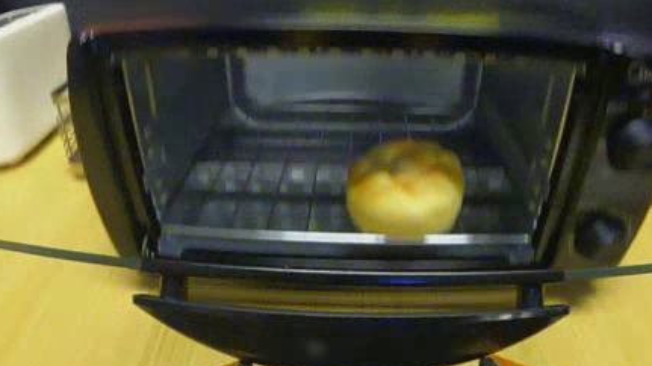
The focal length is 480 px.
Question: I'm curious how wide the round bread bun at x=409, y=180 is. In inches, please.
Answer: 2.6 in.

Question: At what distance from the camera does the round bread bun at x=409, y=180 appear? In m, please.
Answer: 0.265 m.

